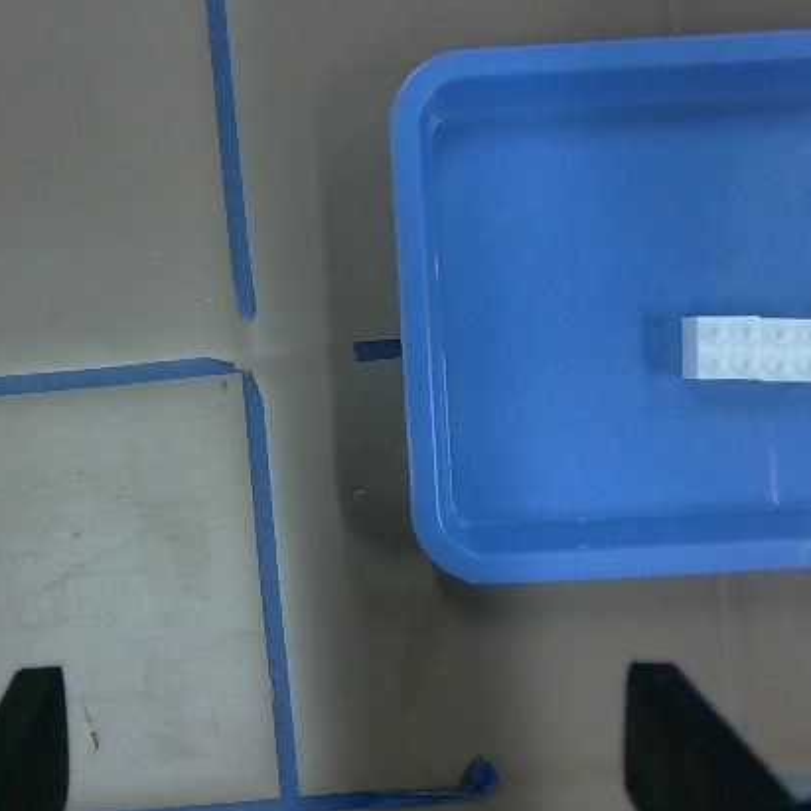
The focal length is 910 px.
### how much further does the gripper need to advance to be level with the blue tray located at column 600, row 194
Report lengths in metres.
0.336

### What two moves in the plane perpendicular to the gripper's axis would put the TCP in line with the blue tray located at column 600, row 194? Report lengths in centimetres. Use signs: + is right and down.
[15.4, -10.1]

